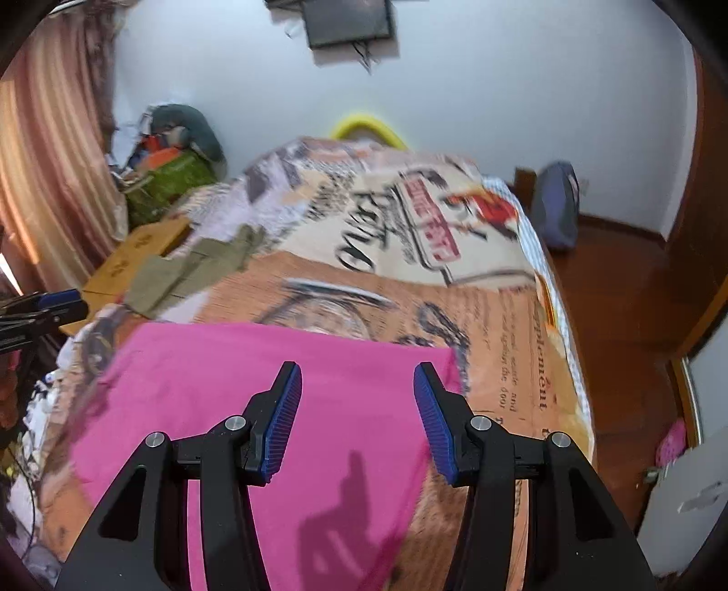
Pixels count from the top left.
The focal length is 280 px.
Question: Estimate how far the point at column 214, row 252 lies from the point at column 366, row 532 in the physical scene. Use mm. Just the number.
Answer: 534

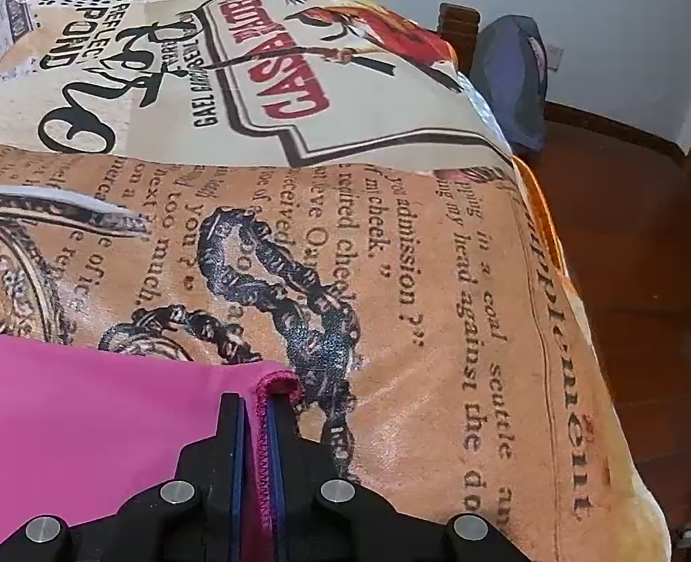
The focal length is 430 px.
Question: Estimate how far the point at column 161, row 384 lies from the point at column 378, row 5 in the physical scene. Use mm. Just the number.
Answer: 410

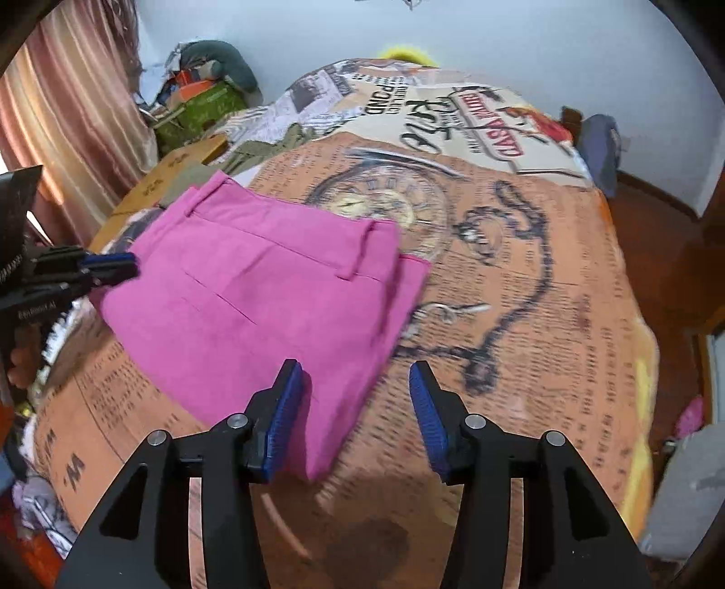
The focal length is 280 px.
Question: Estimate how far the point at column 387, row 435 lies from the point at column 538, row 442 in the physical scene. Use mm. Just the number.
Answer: 73

